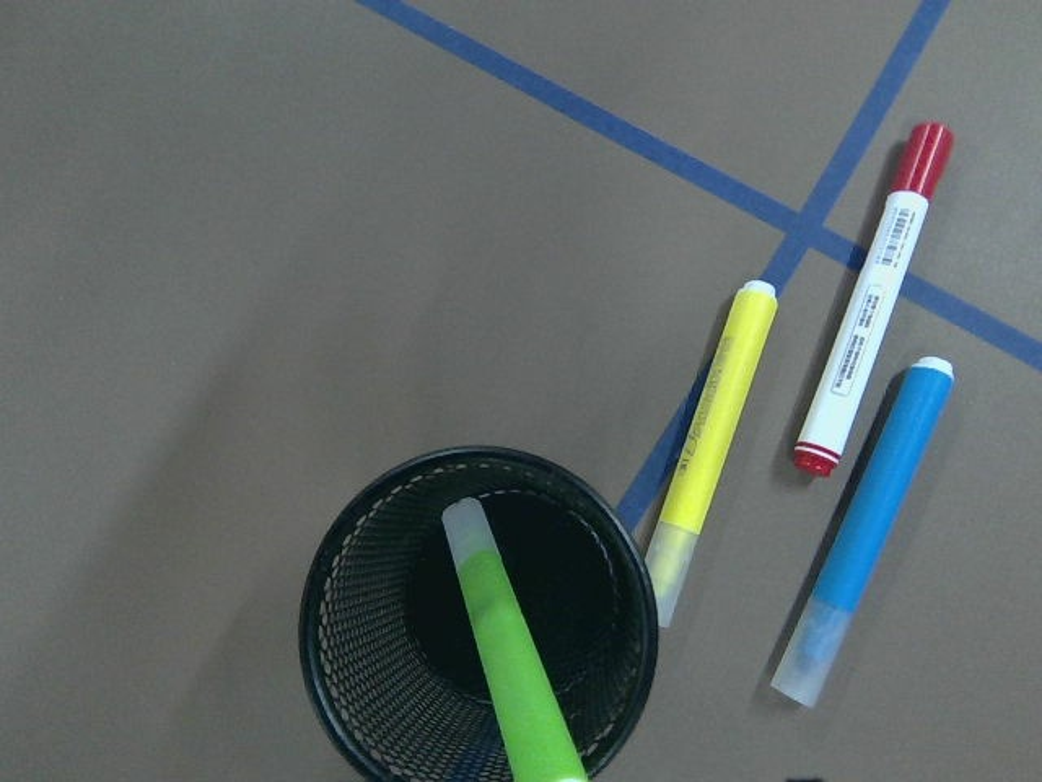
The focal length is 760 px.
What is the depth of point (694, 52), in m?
0.314
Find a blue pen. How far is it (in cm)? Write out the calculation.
Location: (816, 642)
Edge pixels: (791, 697), (938, 359)
Size in the image = √((938 - 791)² + (697 - 359)²) = 369 px
True size ≈ 13.1 cm
Depth = focal length × true size / size in the image = 760 × 13.1 / 369 = 27.0 cm
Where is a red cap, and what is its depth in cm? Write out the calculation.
Location: (928, 147)
Edge pixels: (912, 190), (938, 123)
Size in the image = √((938 - 912)² + (190 - 123)²) = 72 px
True size ≈ 2.9 cm
Depth = focal length × true size / size in the image = 760 × 2.9 / 72 = 30.6 cm
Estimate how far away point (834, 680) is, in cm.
26.6
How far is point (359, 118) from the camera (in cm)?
32.1
